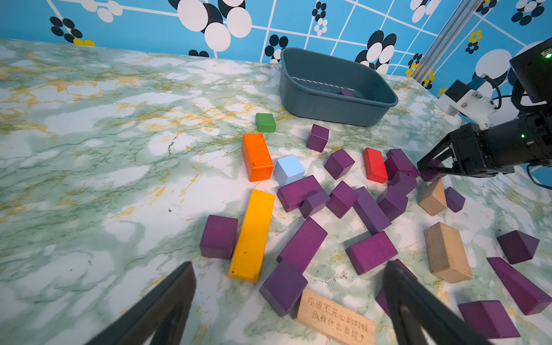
How far left or right of the fingertips is the orange block at (259, 166) (millimeters)? -> Probably 33mm to the left.
would 180mm of forward travel leave the gripper short of the green cube at (265, 121)
(yes/no) -> Yes
Does the green cube at (265, 121) appear on the right-hand side relative to the gripper? (yes/no) -> No
What is the fingertip distance to the purple cube at (217, 241) (millimeters)? -> That's about 109mm.
Question for the scene: gripper goes 70mm ahead in its facing direction — is the orange block at (259, 166) still beyond it? (yes/no) -> Yes
